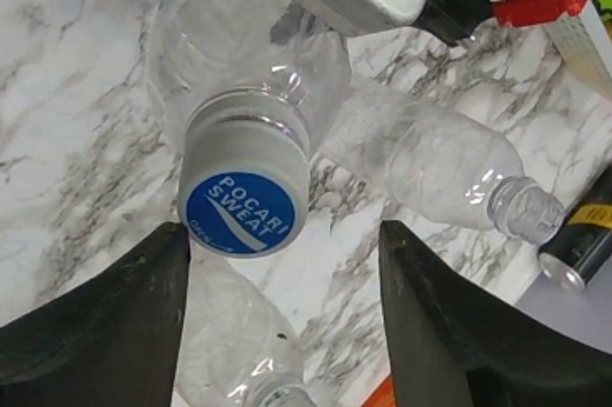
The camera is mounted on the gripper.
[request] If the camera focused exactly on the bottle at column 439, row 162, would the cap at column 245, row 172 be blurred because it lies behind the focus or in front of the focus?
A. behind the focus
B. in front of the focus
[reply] B. in front of the focus
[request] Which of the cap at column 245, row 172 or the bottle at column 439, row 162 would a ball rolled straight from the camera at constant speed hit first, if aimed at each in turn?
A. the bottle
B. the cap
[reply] B. the cap
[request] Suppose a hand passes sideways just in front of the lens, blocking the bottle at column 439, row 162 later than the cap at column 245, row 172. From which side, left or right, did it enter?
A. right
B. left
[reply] B. left
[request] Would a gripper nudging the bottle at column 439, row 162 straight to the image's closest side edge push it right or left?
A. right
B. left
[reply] A. right
